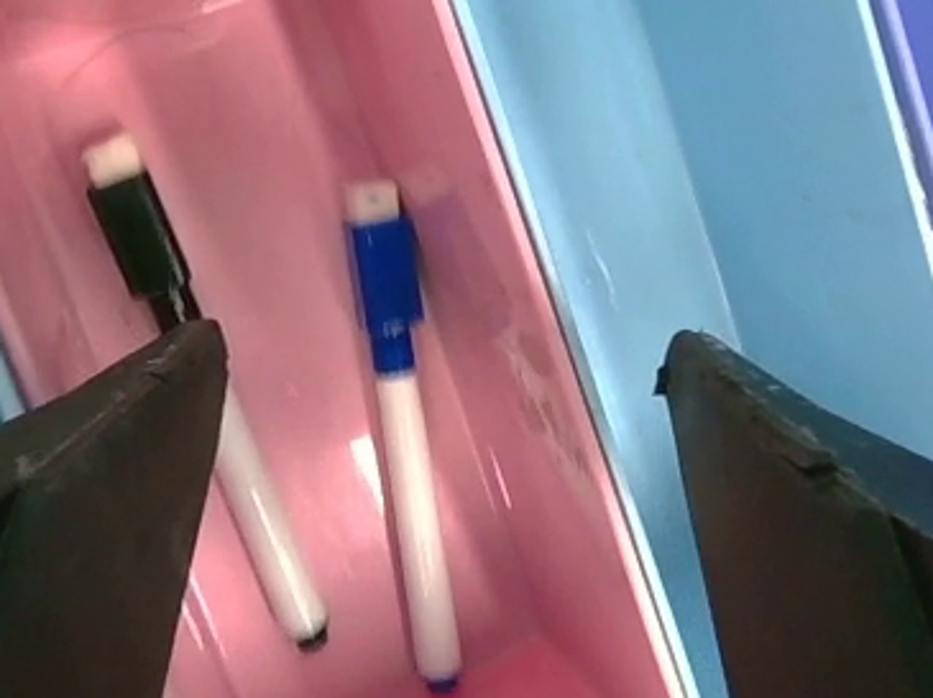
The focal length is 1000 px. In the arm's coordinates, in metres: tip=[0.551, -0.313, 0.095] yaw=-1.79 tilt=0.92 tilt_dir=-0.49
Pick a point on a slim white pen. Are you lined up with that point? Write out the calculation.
Slim white pen: pixel (123, 195)
Where the gripper would land if it went straight down: (344, 312)
Error right in the picture ≈ -0.045 m
Error up in the picture ≈ 0.023 m
Picture right, in the arm's axes = (cos(yaw), sin(yaw)) = (cos(-1.79), sin(-1.79)) = (-0.217, -0.976)
Picture up, in the arm's axes = (-sin(yaw), cos(yaw)) = (0.976, -0.217)
Move = error right × picture right + error up × picture up = -0.045 × (-0.217, -0.976) + 0.023 × (0.976, -0.217) = (0.032, 0.039) m
Target = tip + move = (0.551, -0.313) + (0.032, 0.039) = (0.583, -0.274) m
Distance to move = √(0.032² + 0.039²) = 0.050 m
Lined up (within 0.02 m)? 0.050 ≥ 0.02, so no
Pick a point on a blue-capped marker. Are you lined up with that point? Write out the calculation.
Blue-capped marker: pixel (379, 228)
Where the gripper would land if it went straight down: (344, 312)
Error right in the picture ≈ 0.004 m
Error up in the picture ≈ 0.017 m
Picture right, in the arm's axes = (cos(yaw), sin(yaw)) = (cos(-1.79), sin(-1.79)) = (-0.217, -0.976)
Picture up, in the arm's axes = (-sin(yaw), cos(yaw)) = (0.976, -0.217)
Move = error right × picture right + error up × picture up = 0.004 × (-0.217, -0.976) + 0.017 × (0.976, -0.217) = (0.016, -0.008) m
Target = tip + move = (0.551, -0.313) + (0.016, -0.008) = (0.567, -0.321) m
Distance to move = √(0.016² + (-0.008)²) = 0.018 m
Lined up (within 0.02 m)? 0.018 < 0.02, so yes
